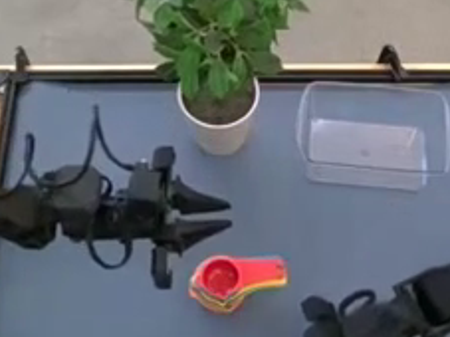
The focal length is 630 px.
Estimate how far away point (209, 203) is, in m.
0.82
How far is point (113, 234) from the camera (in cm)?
80.2
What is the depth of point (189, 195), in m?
0.82
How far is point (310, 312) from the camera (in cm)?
87.6
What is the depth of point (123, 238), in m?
0.81
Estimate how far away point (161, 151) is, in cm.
84.1
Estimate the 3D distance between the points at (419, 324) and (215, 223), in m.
0.28
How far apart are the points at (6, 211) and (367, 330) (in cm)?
45.8
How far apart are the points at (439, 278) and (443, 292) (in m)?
0.02
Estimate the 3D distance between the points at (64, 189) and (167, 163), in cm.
15.2
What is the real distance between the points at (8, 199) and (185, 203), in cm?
22.0
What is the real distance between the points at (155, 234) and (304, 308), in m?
0.24
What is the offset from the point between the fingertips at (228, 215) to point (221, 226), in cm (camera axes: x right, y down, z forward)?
-1.0, 1.4, -1.0
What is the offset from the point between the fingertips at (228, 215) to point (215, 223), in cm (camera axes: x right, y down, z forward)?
-1.8, 0.9, -1.6
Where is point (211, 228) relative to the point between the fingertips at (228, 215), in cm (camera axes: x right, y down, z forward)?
-2.3, 1.7, -1.3
